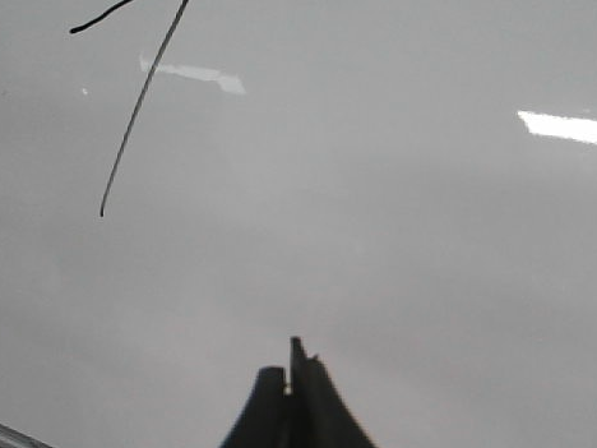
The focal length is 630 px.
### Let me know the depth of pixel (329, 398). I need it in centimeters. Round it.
10

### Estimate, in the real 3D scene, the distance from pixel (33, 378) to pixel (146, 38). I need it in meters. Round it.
0.27

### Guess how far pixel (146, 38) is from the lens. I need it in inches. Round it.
16

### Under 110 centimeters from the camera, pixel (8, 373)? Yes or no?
Yes

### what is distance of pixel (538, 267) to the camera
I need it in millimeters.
325

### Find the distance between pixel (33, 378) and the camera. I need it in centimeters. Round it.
48

